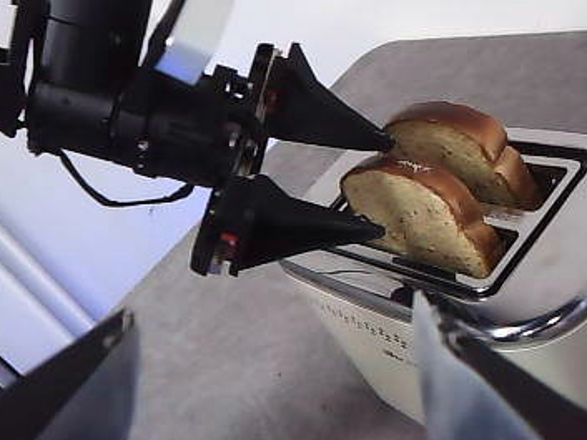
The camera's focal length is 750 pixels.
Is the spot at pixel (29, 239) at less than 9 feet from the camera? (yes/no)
yes
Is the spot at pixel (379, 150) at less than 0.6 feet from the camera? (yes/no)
no
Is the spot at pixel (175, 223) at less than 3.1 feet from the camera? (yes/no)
no
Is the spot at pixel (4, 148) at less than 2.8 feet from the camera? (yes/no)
no
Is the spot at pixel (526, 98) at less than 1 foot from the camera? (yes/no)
no
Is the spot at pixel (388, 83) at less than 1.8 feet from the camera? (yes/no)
no
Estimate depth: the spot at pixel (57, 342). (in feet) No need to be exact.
~5 feet
